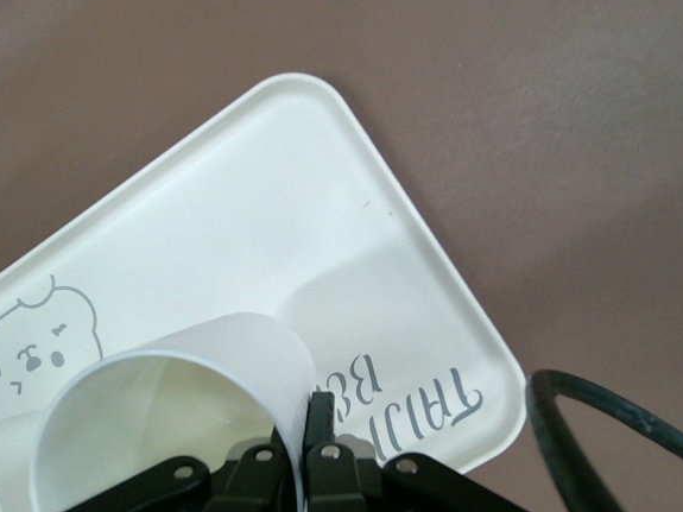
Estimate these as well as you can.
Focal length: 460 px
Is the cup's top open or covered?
The top of the cup is open.

From the camera, how far is the point at (150, 239)? Give it in cm. Reply in plain English.
The picture puts the point at (150, 239) at a depth of 26.4 centimeters.

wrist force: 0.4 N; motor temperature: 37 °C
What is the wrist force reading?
0.4 N

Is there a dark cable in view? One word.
Yes

Next: the point at (432, 335) or the point at (210, 353), which is closer to the camera? Reply in plain English.
Out of the point at (432, 335) and the point at (210, 353), closest to the camera is the point at (210, 353).

Tell me: the point at (670, 443) or the point at (103, 220), which is nearer the camera? Reply in plain English.
Depth-wise, of the point at (670, 443) and the point at (103, 220), the nearer is the point at (670, 443).

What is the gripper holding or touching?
A white cup

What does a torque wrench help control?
How tightly a fastener is turned

